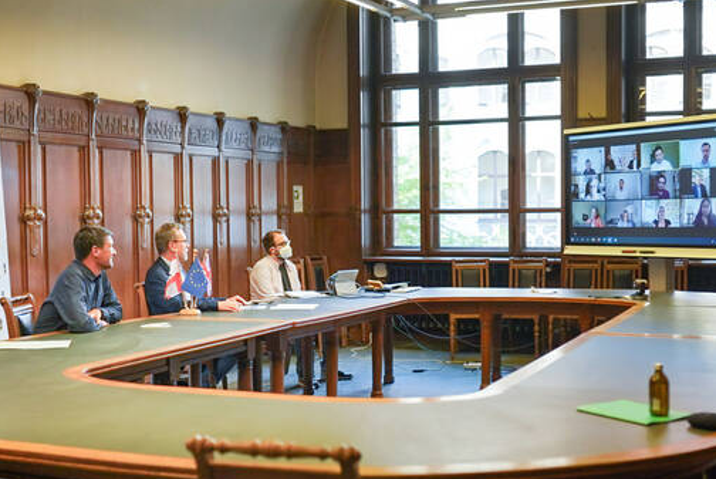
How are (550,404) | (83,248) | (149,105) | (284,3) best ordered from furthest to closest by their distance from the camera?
(284,3), (149,105), (83,248), (550,404)

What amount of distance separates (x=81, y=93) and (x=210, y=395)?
4814 millimetres

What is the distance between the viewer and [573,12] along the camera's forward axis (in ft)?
30.3

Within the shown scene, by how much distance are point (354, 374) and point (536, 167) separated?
10.3 feet

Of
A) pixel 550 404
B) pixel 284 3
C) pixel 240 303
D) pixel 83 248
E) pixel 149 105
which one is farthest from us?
pixel 284 3

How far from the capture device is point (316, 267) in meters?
9.42

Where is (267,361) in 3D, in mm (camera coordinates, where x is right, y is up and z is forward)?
(-847, -1148, 8769)

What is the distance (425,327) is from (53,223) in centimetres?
421

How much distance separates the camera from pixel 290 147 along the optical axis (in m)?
9.87

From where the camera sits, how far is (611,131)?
727 centimetres

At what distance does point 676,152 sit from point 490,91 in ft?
10.5

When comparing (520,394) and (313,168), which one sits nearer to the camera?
(520,394)

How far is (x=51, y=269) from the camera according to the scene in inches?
273

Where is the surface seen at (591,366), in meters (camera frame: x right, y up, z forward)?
(0.90, -0.49, 3.59)

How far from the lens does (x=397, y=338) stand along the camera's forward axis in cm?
979

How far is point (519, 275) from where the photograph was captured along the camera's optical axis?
9.02 m

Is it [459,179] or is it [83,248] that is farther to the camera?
[459,179]

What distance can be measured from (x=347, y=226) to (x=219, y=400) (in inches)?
284

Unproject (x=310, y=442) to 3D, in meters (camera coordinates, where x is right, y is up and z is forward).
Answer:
(-0.12, -0.53, 2.43)

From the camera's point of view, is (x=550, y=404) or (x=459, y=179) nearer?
(x=550, y=404)

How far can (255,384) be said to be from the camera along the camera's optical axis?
553 cm

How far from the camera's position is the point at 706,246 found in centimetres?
674

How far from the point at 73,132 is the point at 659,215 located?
447 centimetres
